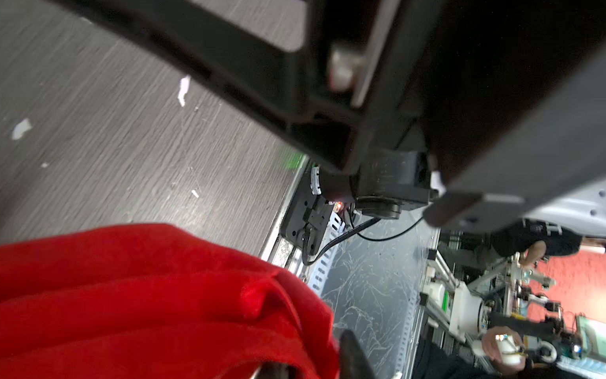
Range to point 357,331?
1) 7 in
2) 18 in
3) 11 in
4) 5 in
2

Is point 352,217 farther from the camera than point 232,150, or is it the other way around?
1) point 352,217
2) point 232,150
1

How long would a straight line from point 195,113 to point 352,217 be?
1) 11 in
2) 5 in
1

